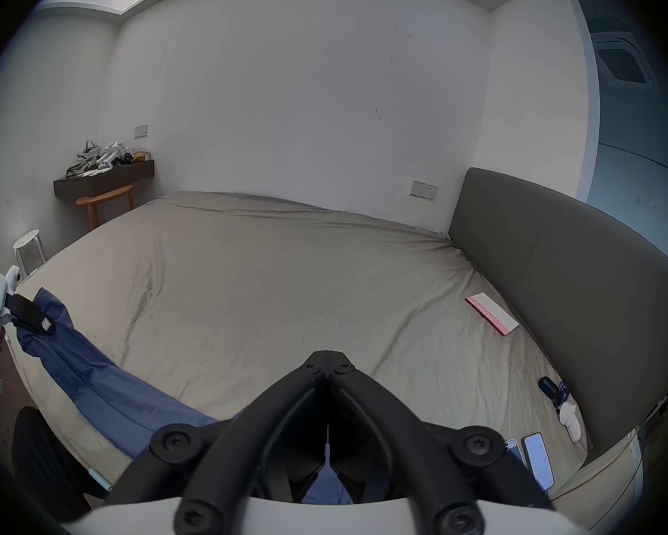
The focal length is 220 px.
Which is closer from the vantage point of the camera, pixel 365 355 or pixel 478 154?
pixel 365 355

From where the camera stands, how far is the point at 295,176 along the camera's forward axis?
1276 millimetres

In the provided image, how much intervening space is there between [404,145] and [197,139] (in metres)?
1.38

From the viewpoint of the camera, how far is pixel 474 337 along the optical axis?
55.4cm

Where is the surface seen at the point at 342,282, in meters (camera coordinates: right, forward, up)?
(0.027, 0.693, -0.047)

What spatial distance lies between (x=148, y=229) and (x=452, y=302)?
4.261 ft

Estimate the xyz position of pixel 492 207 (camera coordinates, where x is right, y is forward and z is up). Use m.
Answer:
(0.809, 0.901, 0.301)

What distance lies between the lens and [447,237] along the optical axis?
1353mm

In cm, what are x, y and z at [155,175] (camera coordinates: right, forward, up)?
(-142.8, 125.4, 72.0)

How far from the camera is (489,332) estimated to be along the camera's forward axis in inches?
22.74

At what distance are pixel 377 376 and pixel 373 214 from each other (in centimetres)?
113.1

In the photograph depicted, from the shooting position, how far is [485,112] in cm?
94.1

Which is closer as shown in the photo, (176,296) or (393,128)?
(176,296)

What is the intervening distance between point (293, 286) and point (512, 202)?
3.277ft

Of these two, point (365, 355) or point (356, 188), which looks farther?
point (356, 188)

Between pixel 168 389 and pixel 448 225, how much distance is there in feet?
5.38

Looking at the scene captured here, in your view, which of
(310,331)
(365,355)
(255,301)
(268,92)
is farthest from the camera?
(268,92)

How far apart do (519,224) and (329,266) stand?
83.1 cm

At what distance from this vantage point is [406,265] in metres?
0.87

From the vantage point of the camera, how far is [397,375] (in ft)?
1.39

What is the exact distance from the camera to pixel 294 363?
0.41 metres

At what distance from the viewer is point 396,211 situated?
135.8 centimetres

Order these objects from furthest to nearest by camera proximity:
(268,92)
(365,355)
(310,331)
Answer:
(268,92), (310,331), (365,355)
